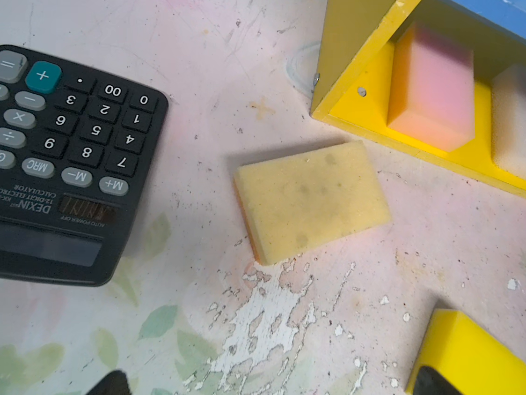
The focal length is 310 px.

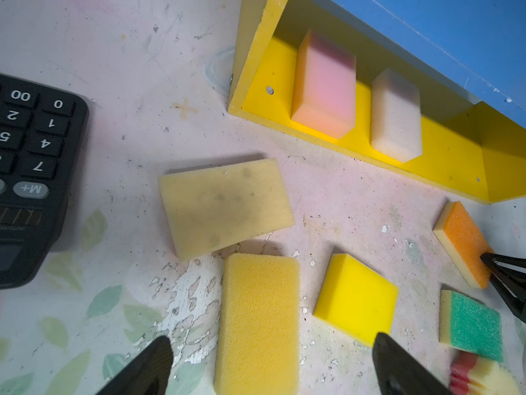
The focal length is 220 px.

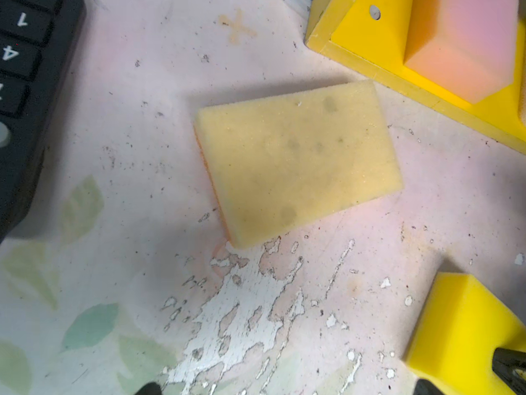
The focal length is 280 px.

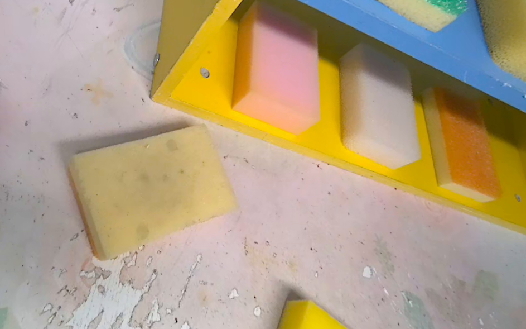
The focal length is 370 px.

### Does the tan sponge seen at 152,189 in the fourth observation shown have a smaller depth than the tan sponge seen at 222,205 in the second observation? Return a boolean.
False

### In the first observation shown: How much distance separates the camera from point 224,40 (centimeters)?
28.7 centimetres

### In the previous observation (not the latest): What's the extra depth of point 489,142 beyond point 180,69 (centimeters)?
6.5 centimetres

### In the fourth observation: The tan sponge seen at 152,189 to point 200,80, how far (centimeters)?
11.3 centimetres

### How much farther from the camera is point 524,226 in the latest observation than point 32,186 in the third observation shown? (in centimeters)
41.3 centimetres

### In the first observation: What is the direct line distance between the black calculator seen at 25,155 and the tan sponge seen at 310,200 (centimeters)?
19.0 centimetres

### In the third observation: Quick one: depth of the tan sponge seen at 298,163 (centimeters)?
16.1 centimetres

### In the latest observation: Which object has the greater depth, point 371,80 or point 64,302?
Point 371,80

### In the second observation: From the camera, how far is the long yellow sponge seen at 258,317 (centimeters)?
18.5 centimetres

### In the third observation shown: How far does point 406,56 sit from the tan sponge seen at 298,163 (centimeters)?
12.0 centimetres

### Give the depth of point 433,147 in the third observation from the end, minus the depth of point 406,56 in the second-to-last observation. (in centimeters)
16.4 centimetres

